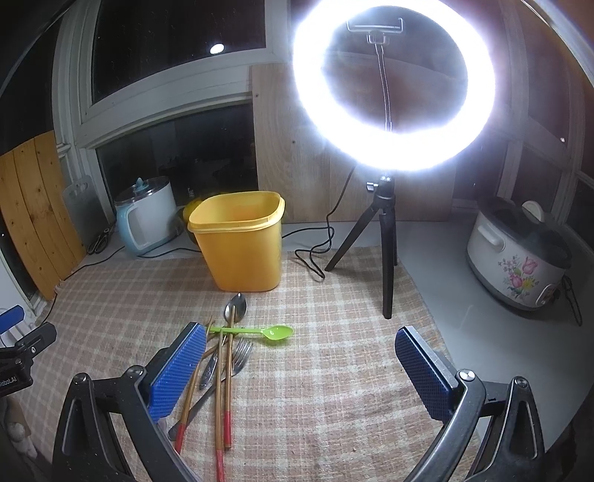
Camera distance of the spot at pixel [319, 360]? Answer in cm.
27.7 centimeters
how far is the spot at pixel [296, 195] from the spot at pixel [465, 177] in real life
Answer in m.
0.617 meters
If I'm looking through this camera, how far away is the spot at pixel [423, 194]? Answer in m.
0.539 meters
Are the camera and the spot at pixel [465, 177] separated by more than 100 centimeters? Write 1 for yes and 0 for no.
0
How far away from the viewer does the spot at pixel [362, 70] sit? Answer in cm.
38.4 centimeters
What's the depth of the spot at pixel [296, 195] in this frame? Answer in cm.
54.3 centimeters
